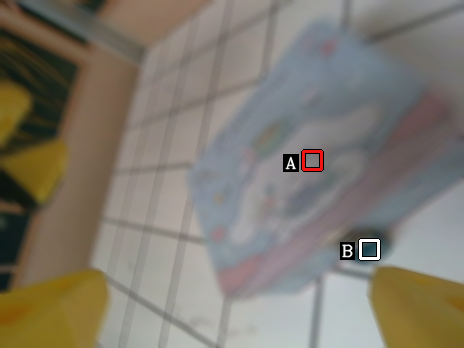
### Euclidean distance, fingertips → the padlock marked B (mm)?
132 mm.

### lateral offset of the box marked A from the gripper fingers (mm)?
Right: 46 mm.

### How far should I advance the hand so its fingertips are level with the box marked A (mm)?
91 mm.

